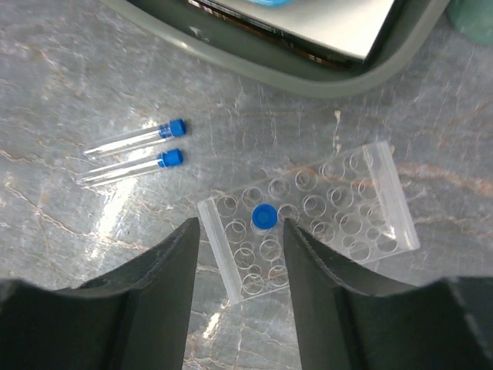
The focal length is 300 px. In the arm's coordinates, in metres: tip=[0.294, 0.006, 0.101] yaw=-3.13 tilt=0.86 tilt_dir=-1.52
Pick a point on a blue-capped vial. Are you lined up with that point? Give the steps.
Blue-capped vial: at (137, 139)
Where the gripper would land if it went straight down: (247, 211)
Offset right in the picture ≈ -0.088 m
Offset up in the picture ≈ 0.058 m
Picture right, in the arm's axes = (cos(yaw), sin(yaw)) = (cos(-3.13), sin(-3.13)) = (-1.000, -0.012)
Picture up, in the arm's axes = (-sin(yaw), cos(yaw)) = (0.012, -1.000)
Move = offset right × picture right + offset up × picture up = -0.088 × (-1.000, -0.012) + 0.058 × (0.012, -1.000) = (0.089, -0.057) m
Goal = tip + move = (0.294, 0.006) + (0.089, -0.057) = (0.383, -0.051) m
Length of the move = √(0.089² + (-0.057)²) = 0.106 m
Lined up (within 0.02 m)? 0.106 ≥ 0.02, so no
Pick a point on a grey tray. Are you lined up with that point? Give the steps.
Grey tray: at (317, 84)
Where the gripper would land if it went straight down: (247, 211)
Offset right in the picture ≈ 0.042 m
Offset up in the picture ≈ 0.078 m
Picture right, in the arm's axes = (cos(yaw), sin(yaw)) = (cos(-3.13), sin(-3.13)) = (-1.000, -0.012)
Picture up, in the arm's axes = (-sin(yaw), cos(yaw)) = (0.012, -1.000)
Move = offset right × picture right + offset up × picture up = 0.042 × (-1.000, -0.012) + 0.078 × (0.012, -1.000) = (-0.041, -0.079) m
Goal = tip + move = (0.294, 0.006) + (-0.041, -0.079) = (0.253, -0.073) m
Length of the move = √((-0.041)² + (-0.079)²) = 0.089 m
Lined up (within 0.02 m)? 0.089 ≥ 0.02, so no
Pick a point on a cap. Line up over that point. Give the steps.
Cap: at (172, 158)
Where the gripper would land if it went straight down: (247, 211)
Offset right in the picture ≈ -0.057 m
Offset up in the picture ≈ 0.041 m
Picture right, in the arm's axes = (cos(yaw), sin(yaw)) = (cos(-3.13), sin(-3.13)) = (-1.000, -0.012)
Picture up, in the arm's axes = (-sin(yaw), cos(yaw)) = (0.012, -1.000)
Move = offset right × picture right + offset up × picture up = -0.057 × (-1.000, -0.012) + 0.041 × (0.012, -1.000) = (0.057, -0.040) m
Goal = tip + move = (0.294, 0.006) + (0.057, -0.040) = (0.351, -0.034) m
Length of the move = √(0.057² + (-0.040)²) = 0.070 m
Lined up already (within 0.02 m)? 0.070 ≥ 0.02, so no
